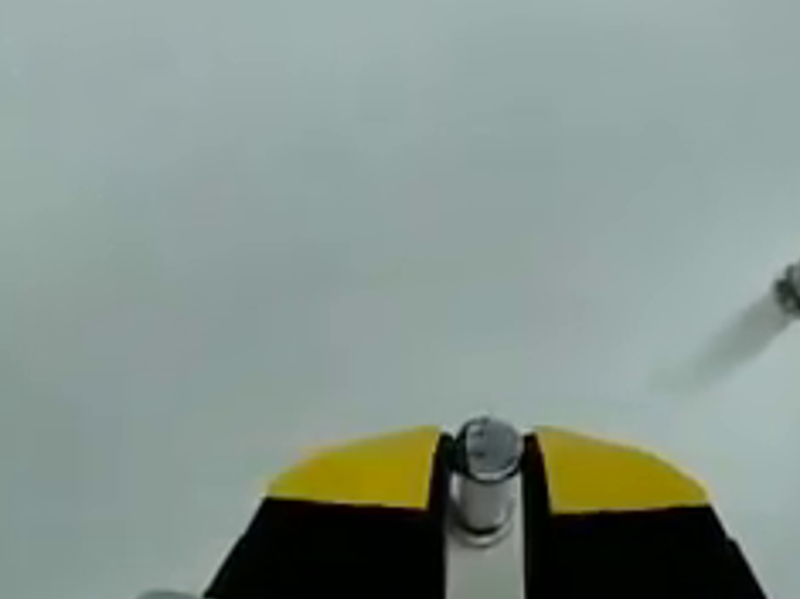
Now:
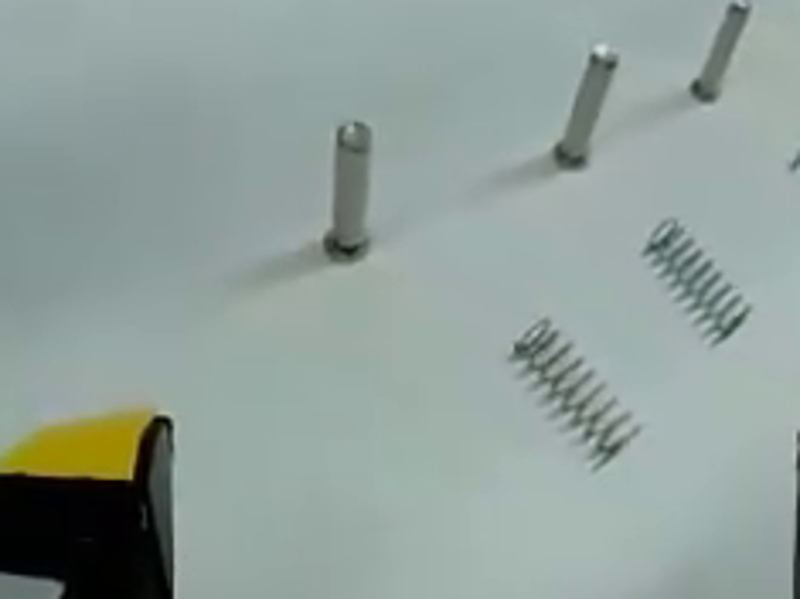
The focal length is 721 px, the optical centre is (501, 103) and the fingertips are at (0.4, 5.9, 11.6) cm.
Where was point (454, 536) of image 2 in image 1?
out of view
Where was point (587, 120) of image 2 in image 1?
out of view
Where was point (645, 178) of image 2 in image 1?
out of view
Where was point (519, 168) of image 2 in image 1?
[737, 325]
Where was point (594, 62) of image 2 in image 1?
out of view
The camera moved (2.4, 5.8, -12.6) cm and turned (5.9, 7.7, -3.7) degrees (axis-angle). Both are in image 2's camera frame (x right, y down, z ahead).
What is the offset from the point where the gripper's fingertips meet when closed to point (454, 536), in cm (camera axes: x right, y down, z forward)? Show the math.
Match in image 1: out of view, so can't triangulate
Estimated depth ≈ 18.5 cm
Right of the camera ≈ -1.4 cm
Down from the camera ≈ 12.7 cm
From the fingertips = (right, down, depth) − fingertips = (-1.4, 12.7, 18.5) − (0.4, 5.9, 11.6) = (-1.8, 6.8, 6.9) cm
Is that point where the fingertips would close? no
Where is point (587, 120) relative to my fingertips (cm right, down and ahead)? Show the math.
Match in image 1: out of view, so can't triangulate
Estimated depth ≈ 30.5 cm
Right of the camera = (x − centre x) × depth / focal length = (587 − 501) × 30.5 / 721 = 3.6 cm
Down from the camera = (y − centre y) × depth / focal length = (120 − 103) × 30.5 / 721 = 0.7 cm
From the fingertips = (right, down, depth) − fingertips = (3.6, 0.7, 30.5) − (0.4, 5.9, 11.6) = (3.2, -5.2, 18.9) cm
Is that point where the fingertips would close? no
